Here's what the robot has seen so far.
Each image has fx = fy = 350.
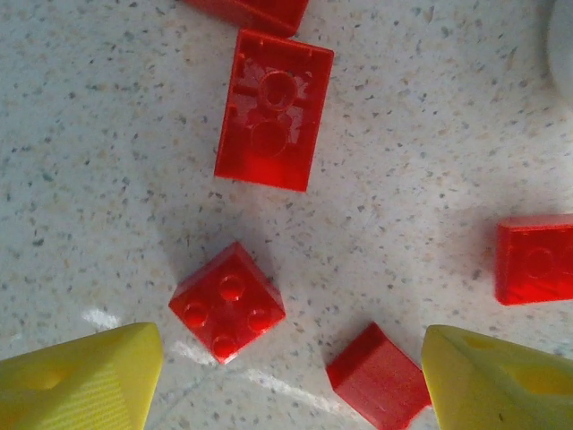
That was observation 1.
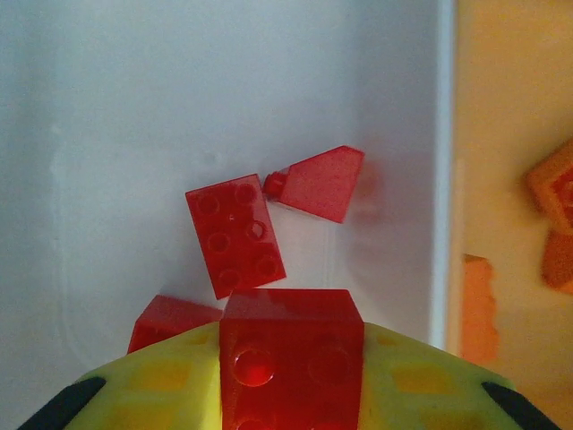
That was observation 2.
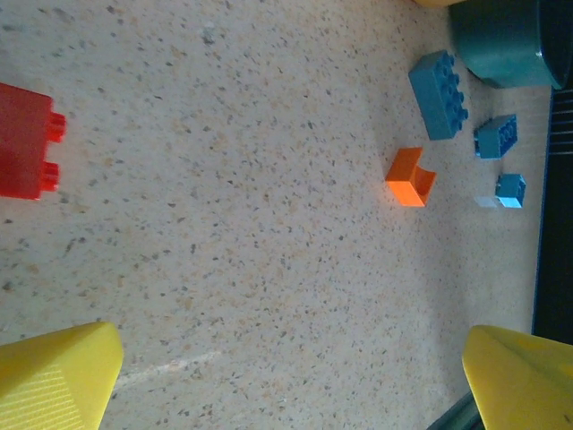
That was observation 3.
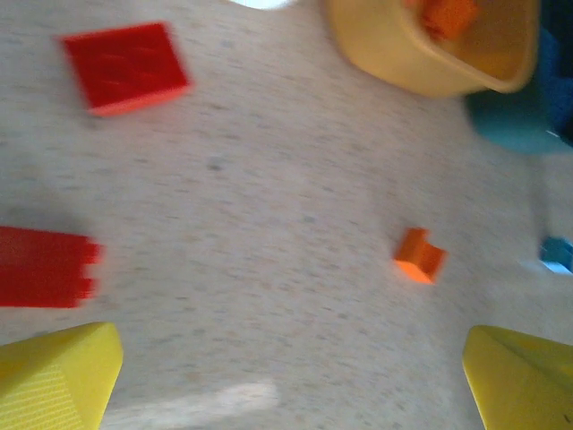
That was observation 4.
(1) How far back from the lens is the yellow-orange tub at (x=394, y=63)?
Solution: From the lens, the yellow-orange tub at (x=394, y=63) is about 22.5 centimetres away.
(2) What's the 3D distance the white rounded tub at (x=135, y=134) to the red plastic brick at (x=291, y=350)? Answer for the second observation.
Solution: The estimated distance from the red plastic brick at (x=291, y=350) to the white rounded tub at (x=135, y=134) is 12.9 centimetres.
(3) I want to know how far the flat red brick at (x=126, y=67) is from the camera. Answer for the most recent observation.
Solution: The camera sees the flat red brick at (x=126, y=67) at a depth of 15.4 centimetres.
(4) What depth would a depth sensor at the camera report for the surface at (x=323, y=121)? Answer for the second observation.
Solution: The distance between the lens and the surface at (x=323, y=121) is 17.7 centimetres.
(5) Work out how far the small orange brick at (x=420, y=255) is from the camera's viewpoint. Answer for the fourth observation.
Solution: The distance between the camera and the small orange brick at (x=420, y=255) comes out to 26.4 centimetres.
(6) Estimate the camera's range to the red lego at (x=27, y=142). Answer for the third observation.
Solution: Along the camera's viewing axis, the red lego at (x=27, y=142) is 10.0 centimetres out.
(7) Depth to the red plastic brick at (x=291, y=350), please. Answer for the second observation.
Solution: The red plastic brick at (x=291, y=350) sits 7.2 centimetres from the camera.
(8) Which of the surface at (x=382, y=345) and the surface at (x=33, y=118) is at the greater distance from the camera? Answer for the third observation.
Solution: In terms of distance to the camera, between the surface at (x=382, y=345) and the surface at (x=33, y=118) the larger belongs to the surface at (x=382, y=345).
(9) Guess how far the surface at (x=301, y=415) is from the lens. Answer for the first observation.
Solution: The surface at (x=301, y=415) is at a depth of 16.0 centimetres.
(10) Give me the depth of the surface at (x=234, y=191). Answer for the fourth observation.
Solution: The range from the camera to the surface at (x=234, y=191) is 20.4 centimetres.
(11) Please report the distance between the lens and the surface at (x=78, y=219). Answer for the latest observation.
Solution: The surface at (x=78, y=219) is at a depth of 16.3 centimetres.
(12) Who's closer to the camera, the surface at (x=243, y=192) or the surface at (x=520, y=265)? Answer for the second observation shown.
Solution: Comparing the surface at (x=243, y=192) with the surface at (x=520, y=265), the nearer to the camera is the surface at (x=243, y=192).
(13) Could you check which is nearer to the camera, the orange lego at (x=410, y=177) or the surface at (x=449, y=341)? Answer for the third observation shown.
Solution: Checking the orange lego at (x=410, y=177) against the surface at (x=449, y=341), the one with less depth is the orange lego at (x=410, y=177).
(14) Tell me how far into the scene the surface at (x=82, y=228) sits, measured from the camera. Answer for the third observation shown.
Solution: The picture puts the surface at (x=82, y=228) at a depth of 12.5 centimetres.
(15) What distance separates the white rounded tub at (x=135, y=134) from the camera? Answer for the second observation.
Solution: The depth of the white rounded tub at (x=135, y=134) is 15.9 centimetres.
